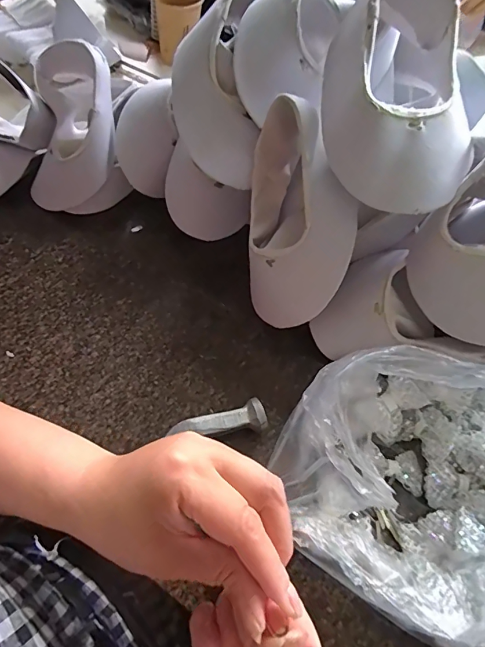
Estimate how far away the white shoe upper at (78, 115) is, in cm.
45.2
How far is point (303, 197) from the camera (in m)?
0.341
